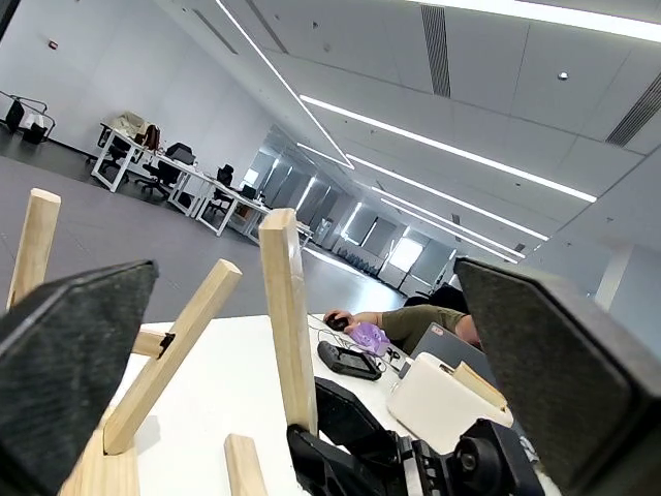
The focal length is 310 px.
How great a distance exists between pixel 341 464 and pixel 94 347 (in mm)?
159

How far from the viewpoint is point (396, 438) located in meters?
0.205

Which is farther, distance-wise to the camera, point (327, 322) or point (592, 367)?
point (327, 322)

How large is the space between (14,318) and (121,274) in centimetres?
2.9

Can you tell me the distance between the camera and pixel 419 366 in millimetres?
740

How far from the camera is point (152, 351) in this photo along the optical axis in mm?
292

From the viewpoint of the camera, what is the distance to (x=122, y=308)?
0.076 m

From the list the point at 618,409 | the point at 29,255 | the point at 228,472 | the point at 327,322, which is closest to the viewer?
the point at 618,409

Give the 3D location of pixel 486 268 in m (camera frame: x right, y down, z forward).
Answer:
(0.039, 0.001, 0.078)

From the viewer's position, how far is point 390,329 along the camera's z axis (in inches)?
47.44

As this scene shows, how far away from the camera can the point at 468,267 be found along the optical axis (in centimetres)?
8.8

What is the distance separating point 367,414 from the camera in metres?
0.204

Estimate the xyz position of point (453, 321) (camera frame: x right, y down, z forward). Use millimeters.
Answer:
(439, 209, 1097)

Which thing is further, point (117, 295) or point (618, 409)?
point (117, 295)

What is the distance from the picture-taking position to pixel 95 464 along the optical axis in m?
0.273

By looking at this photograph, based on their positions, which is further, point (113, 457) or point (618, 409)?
point (113, 457)

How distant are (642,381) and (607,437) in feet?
0.035

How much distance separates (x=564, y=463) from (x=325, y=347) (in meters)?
0.781

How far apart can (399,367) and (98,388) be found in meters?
1.037

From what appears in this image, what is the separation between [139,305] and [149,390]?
270 mm

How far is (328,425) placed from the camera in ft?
0.664

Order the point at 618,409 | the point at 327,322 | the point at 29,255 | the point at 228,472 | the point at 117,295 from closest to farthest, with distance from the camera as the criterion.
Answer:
the point at 618,409 < the point at 117,295 < the point at 29,255 < the point at 228,472 < the point at 327,322

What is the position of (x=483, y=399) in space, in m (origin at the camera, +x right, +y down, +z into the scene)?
(0.340, 0.301, 0.687)
